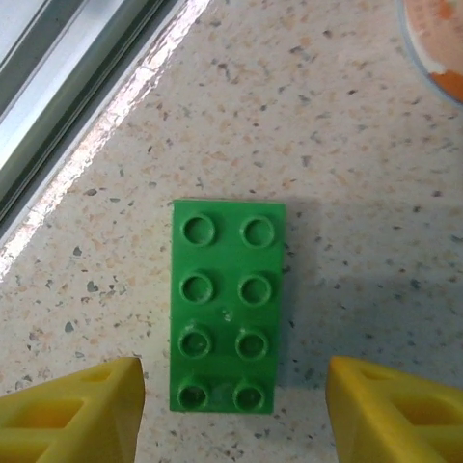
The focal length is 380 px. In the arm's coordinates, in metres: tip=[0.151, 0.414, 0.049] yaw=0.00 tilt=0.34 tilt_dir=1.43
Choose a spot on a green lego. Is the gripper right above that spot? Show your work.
Green lego: pixel (228, 304)
Spot straight below the gripper: (231, 349)
Error right in the picture ~ -0.001 m
Error up in the picture ~ 0.013 m
Picture right, in the arm's axes = (cos(yaw), sin(yaw)) = (cos(0.00), sin(0.00)) = (1.000, 0.000)
Picture up, in the arm's axes = (-sin(yaw), cos(yaw)) = (0.000, 1.000)
Move = error right * picture right + error up * picture up = -0.001 * (1.000, 0.000) + 0.013 * (0.000, 1.000) = (-0.001, 0.013) m
Target = tip + move = (0.151, 0.414) + (-0.001, 0.013) = (0.150, 0.427) m
Length of the move = sqrt((-0.001)**2 + 0.013**2) = 0.013 m
Lined up (within 0.02 m)? 0.013 < 0.02, so yes
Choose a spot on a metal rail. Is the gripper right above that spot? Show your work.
Metal rail: pixel (6, 106)
Spot straight below the gripper: (231, 349)
Error right in the picture ~ -0.068 m
Error up in the picture ~ 0.072 m
Picture right, in the arm's axes = (cos(yaw), sin(yaw)) = (cos(0.00), sin(0.00)) = (1.000, 0.000)
Picture up, in the arm's axes = (-sin(yaw), cos(yaw)) = (0.000, 1.000)
Move = error right * picture right + error up * picture up = -0.068 * (1.000, 0.000) + 0.072 * (0.000, 1.000) = (-0.068, 0.072) m
Target = tip + move = (0.151, 0.414) + (-0.068, 0.072) = (0.083, 0.486) m
Length of the move = sqrt((-0.068)**2 + 0.072**2) = 0.099 m
Lined up (within 0.02 m)? 0.099 >= 0.02, so no
